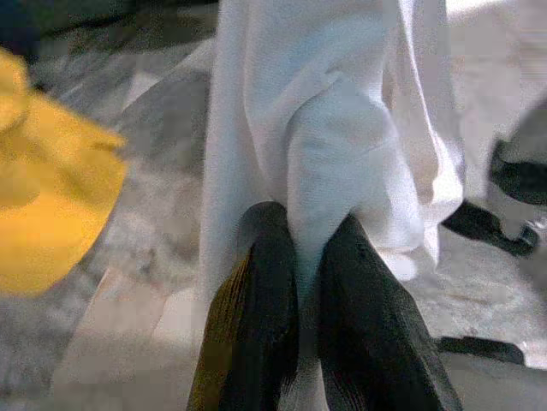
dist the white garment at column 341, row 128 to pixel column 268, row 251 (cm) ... 3.4
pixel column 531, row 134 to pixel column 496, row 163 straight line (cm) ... 6.1
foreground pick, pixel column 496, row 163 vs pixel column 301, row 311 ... pixel column 301, row 311
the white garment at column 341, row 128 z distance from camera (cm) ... 8.0
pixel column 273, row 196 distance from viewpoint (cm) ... 9.3
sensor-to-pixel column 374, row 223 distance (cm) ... 8.9
